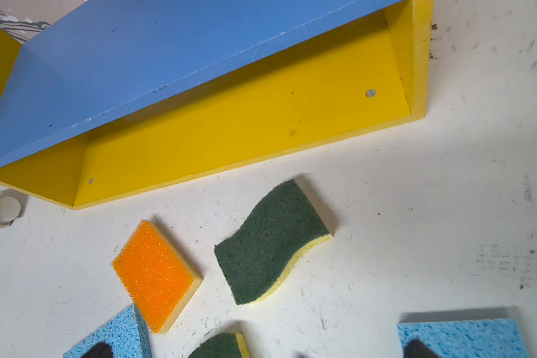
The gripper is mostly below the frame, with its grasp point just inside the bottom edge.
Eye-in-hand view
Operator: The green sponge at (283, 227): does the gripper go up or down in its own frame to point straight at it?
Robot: down
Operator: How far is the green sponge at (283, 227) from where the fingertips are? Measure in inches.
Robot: 7.5 in
